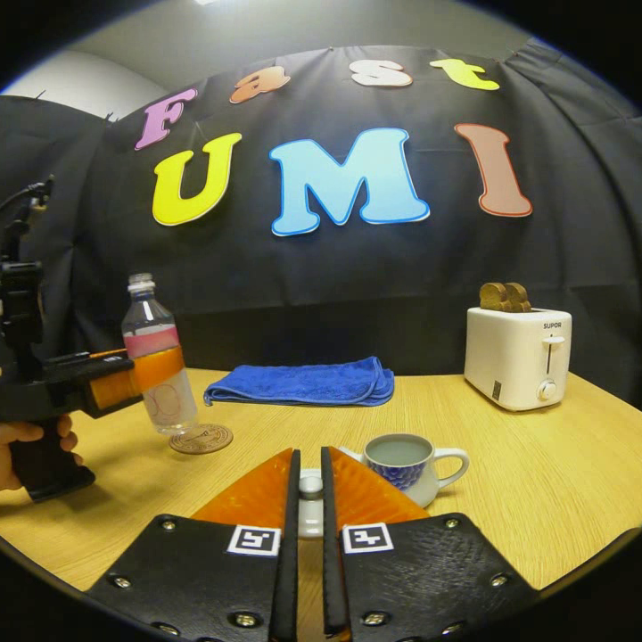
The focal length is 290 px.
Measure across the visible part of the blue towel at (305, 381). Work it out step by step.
Physical size ≈ 33.6 cm
Edge pixels: (218, 381), (393, 381)
Size in the image = 393 − 218 = 175 px
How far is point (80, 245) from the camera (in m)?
0.69
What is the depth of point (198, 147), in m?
0.62
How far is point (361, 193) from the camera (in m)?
0.54
